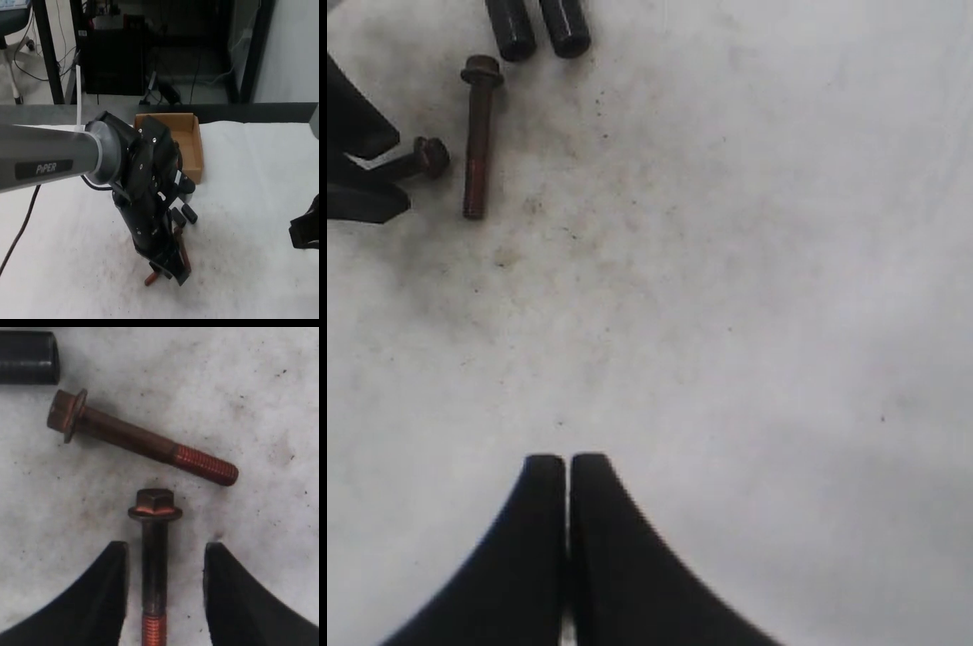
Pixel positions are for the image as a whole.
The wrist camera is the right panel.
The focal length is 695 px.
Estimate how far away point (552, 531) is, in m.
0.089
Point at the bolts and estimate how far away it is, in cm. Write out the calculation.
Position in the image: (478, 136)
Opposite edges: (482, 55), (483, 213)
Span in pixels = sqrt((483 - 482)^2 + (213 - 55)^2) = 158 px
Real span ≈ 7.1 cm
Depth = focal length * real span / span in pixels = 695 * 7.1 / 158 = 31.2 cm
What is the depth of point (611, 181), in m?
0.316
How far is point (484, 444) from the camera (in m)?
0.314
